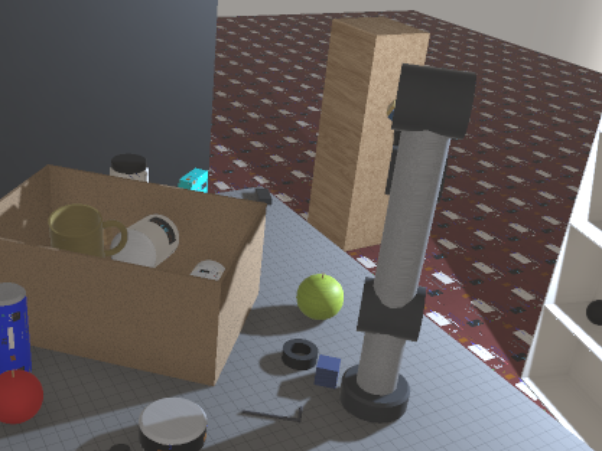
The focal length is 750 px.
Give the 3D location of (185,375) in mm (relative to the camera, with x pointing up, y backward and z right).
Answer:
(-211, -1039, -162)

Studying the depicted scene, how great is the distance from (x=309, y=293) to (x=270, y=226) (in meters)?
0.34

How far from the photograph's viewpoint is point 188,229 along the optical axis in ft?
4.05

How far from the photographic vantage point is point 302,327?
119.0cm

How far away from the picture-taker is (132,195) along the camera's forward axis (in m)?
1.23

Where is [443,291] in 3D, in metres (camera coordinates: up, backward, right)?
(-0.226, -2.565, 0.483)

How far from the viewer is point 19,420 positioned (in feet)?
2.97

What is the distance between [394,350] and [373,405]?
0.08 meters

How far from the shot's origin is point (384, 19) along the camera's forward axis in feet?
8.64

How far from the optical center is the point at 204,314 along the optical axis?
98.8 cm

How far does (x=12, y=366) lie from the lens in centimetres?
97.7

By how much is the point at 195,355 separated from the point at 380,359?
0.25 metres

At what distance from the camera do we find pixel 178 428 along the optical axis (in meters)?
0.91

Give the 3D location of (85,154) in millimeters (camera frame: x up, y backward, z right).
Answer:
(164, -1715, -500)

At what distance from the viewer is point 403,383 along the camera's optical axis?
103.5 cm
